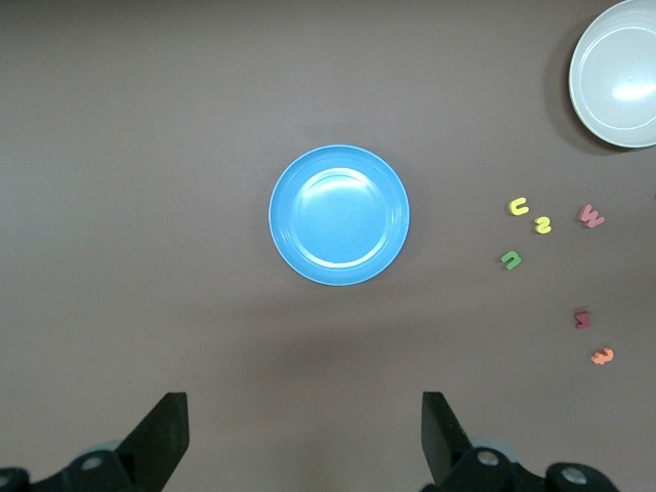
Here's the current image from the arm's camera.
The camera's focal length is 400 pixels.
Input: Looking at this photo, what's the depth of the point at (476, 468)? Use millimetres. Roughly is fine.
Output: Approx. 100 mm.
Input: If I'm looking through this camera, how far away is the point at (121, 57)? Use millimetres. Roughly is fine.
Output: Approx. 553 mm.
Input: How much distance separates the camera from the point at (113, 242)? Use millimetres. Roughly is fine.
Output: Approx. 583 mm.
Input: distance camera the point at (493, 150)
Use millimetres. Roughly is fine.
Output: Approx. 575 mm.
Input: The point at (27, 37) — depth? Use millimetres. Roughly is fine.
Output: Approx. 549 mm.
